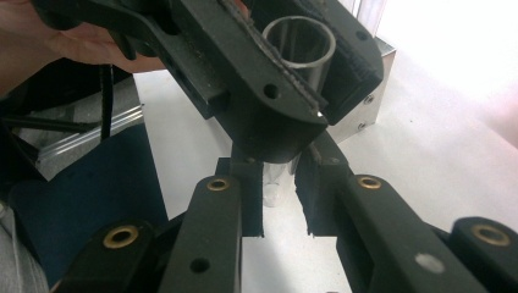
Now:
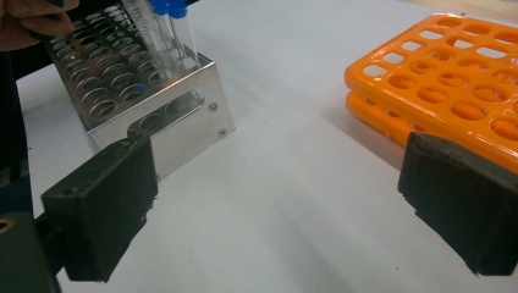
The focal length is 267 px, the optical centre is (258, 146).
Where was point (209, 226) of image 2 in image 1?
hidden
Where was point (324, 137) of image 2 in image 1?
[492, 153]
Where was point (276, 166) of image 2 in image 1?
[430, 179]
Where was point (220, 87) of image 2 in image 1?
[386, 78]
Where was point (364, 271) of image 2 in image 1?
out of view
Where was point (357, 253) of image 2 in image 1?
out of view
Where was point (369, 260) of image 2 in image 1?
out of view
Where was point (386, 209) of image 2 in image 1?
out of view
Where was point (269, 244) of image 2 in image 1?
hidden
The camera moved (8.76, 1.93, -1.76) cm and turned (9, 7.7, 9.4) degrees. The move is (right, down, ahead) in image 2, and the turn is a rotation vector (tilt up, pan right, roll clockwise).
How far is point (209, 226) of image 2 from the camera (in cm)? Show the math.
Match in image 1: hidden, so can't triangulate
Depth by eye ≈ 19.3 cm
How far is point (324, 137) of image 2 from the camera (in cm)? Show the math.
Match in image 1: (492, 153)
Lens distortion: small
With the camera's turn undone = (492, 153) rotated by (-9, -7.7, -9.4) degrees = (438, 160)
Shift in x = 438 - 324 = 114 px
Pixels from centre = 438 - 258 = 180 px
Depth = (focal length * move right - pixels from centre * move ahead) / shift = (267 * 8.76 - 180 * (-1.76)) / 114 = (2338.92 - (-316.8)) / 114 = 2655.72 / 114 = 23.3 cm
